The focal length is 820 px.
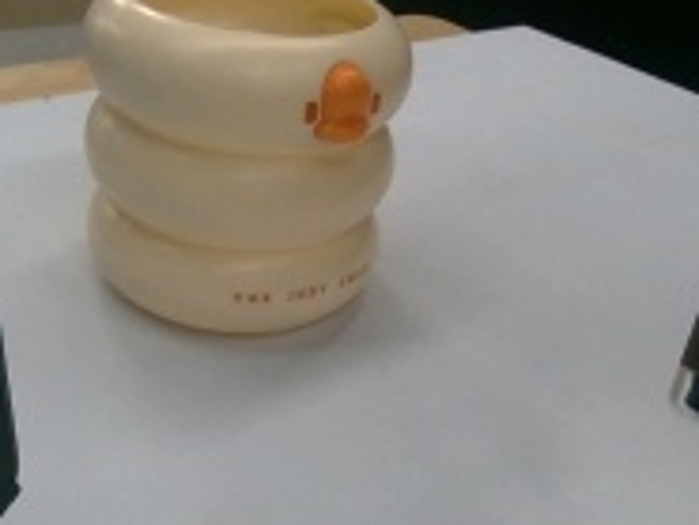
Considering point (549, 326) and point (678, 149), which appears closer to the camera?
point (549, 326)

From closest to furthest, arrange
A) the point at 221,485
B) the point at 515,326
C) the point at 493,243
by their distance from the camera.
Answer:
the point at 221,485 < the point at 515,326 < the point at 493,243

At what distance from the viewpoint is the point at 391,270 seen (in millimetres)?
328

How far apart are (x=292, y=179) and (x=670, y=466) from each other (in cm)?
14.7

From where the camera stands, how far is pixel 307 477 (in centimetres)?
22.8

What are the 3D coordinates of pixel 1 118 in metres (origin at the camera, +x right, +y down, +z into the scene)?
(-0.166, -0.068, 0.391)

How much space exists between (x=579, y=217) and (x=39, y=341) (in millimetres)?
252

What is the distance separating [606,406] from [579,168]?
0.645ft

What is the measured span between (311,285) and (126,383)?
0.214ft

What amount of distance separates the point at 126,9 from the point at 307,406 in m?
0.129

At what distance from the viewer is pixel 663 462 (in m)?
0.255

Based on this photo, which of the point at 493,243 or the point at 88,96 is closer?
the point at 493,243

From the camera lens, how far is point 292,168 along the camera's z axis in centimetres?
24.4

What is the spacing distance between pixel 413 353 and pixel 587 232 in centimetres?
13.8

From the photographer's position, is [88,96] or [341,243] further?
[88,96]

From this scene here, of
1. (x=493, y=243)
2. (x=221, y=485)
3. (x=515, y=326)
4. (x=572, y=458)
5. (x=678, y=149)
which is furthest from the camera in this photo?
(x=678, y=149)

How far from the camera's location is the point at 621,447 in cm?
25.9

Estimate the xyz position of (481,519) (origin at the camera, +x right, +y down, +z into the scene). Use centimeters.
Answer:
(3.7, 7.1, 22.5)

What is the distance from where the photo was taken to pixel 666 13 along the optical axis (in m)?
1.058

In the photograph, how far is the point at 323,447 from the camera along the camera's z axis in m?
0.239

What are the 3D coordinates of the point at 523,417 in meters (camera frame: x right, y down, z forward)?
(0.056, 0.050, 0.264)

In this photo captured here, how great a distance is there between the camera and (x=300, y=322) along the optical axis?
0.271 meters

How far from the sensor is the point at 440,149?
1.432 feet
